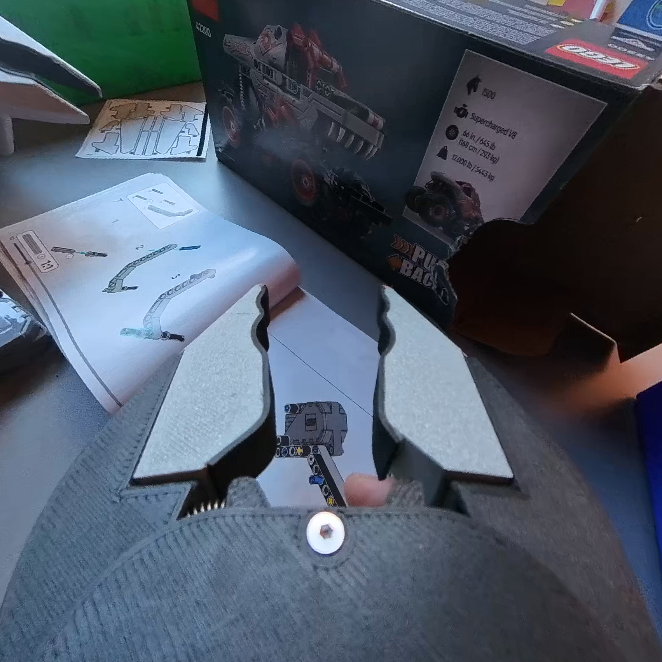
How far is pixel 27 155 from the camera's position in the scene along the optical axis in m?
0.26

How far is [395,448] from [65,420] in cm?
17.3

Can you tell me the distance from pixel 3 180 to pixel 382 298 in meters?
0.33

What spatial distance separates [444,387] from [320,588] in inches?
2.11

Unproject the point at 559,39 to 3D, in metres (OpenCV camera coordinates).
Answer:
(0.089, -0.115, 0.120)

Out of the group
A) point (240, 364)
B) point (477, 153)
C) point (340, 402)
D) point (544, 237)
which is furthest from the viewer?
point (544, 237)

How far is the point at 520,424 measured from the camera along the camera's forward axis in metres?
0.07

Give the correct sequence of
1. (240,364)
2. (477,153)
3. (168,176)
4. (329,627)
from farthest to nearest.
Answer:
(168,176), (477,153), (240,364), (329,627)

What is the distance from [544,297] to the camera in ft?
0.73

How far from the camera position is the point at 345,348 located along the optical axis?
0.645 feet

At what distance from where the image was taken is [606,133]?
107 mm

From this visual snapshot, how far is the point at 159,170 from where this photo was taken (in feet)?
0.89

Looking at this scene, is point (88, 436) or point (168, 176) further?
point (168, 176)

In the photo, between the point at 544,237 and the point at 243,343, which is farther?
the point at 544,237

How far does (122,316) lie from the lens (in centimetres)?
16.8

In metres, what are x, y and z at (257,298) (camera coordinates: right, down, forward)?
(-0.028, -0.013, 0.119)

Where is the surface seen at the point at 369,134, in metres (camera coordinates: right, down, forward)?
(0.020, -0.107, 0.166)

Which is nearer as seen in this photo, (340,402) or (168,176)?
(340,402)

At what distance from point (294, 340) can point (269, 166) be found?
146 mm

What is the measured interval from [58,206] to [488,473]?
323 millimetres

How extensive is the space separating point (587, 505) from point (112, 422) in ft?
0.32

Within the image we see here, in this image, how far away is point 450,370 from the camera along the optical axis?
0.09 m

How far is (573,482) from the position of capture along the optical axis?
2.50 inches
